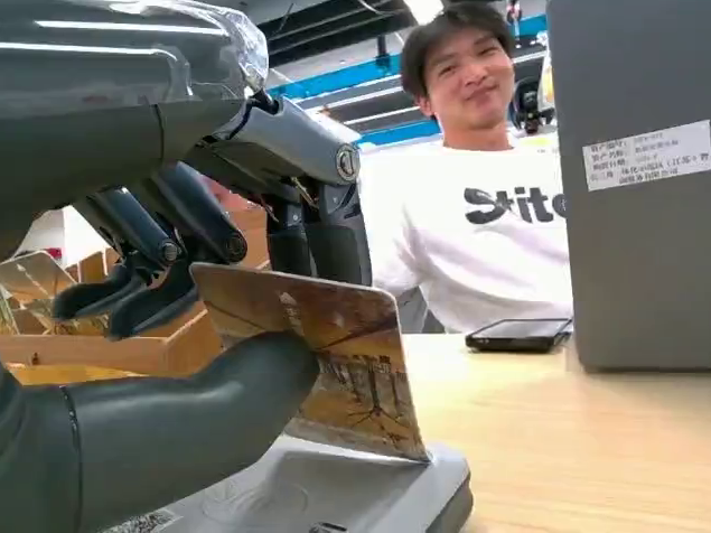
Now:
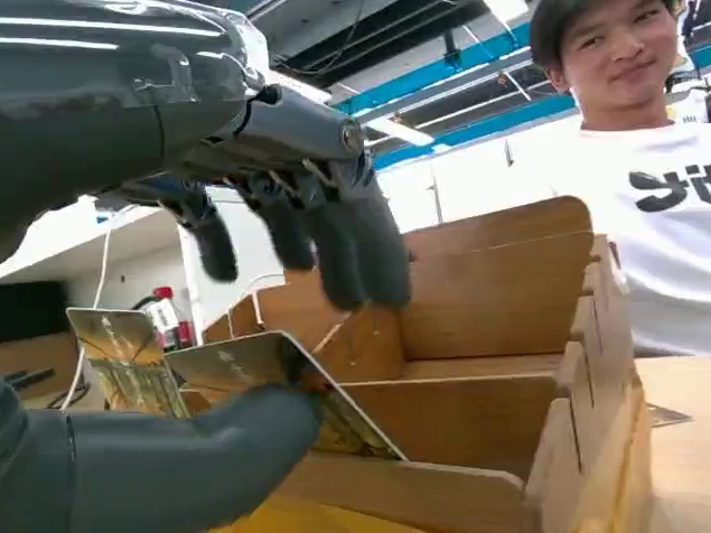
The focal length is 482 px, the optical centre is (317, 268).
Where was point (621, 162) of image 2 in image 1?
[463, 179]
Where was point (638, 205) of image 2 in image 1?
[467, 217]
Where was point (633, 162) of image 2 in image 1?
[472, 180]
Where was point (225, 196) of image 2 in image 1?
hidden
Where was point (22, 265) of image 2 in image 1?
out of view
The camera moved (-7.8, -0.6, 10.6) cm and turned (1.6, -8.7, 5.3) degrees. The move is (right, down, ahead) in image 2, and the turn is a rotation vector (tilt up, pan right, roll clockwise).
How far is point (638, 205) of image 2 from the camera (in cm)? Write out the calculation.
Same point in image 1: (467, 217)
Lens distortion: small
Corrected for the turn = (467, 217) rotated by (-1.6, 8.7, -5.3) degrees = (546, 210)
Disparity in x = 546 - 638 = -92 px
Pixels from centre = 546 - 317 = 229 px
Depth = (focal length × move right - pixels from centre × move ahead) / disparity = (482 × (-7.8) - 229 × 10.6) / (-92) = (-3759.6 - 2427.4) / (-92) = -6187 / (-92) = 67.2 cm
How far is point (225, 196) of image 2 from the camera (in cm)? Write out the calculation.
Same point in image 1: hidden, so can't triangulate
Depth ≈ 56.4 cm
